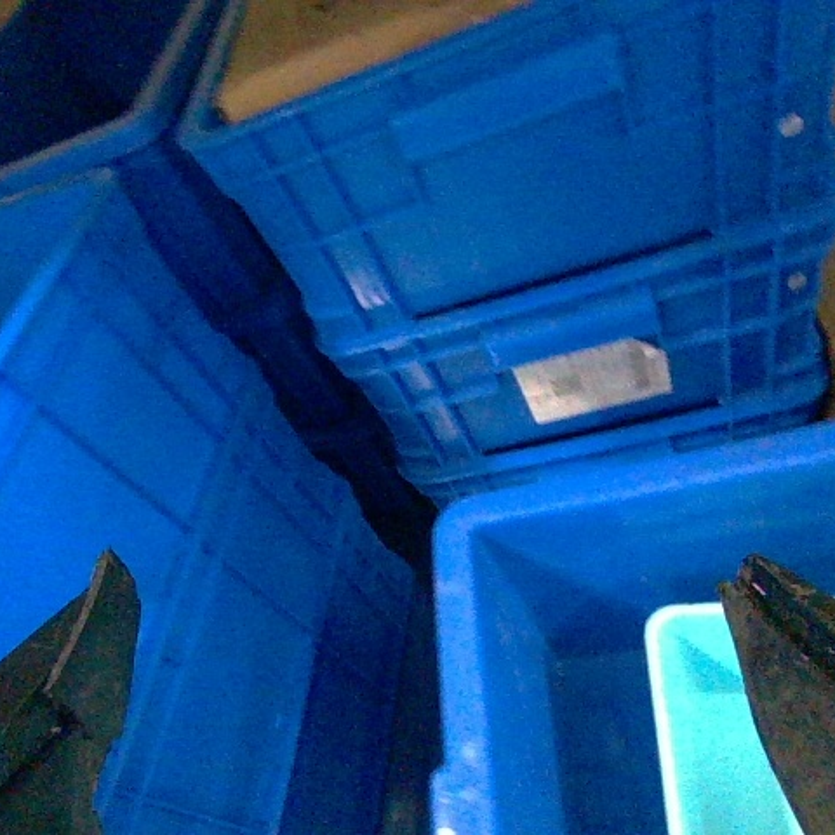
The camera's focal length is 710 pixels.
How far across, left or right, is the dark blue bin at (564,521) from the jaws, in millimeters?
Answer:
Estimate: 75 millimeters to the right.
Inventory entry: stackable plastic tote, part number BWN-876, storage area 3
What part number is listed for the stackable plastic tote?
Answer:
The listed part number is BWN-876.
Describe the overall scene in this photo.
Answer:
Several blue plastic bins are stacked and standing close together, seen at a tilted angle. A light turquoise container sits inside the open bin at the lower right, and a whitish label is stuck on one of the stacked bins. Dark gripper fingers reach in from the left and right edges.
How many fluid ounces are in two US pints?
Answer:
32 fluid ounces
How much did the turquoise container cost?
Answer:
The photo doesn't show what it cost, so I can't tell.
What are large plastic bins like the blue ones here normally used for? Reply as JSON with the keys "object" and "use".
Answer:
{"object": "blue plastic bin", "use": "storing and carrying goods or parts"}
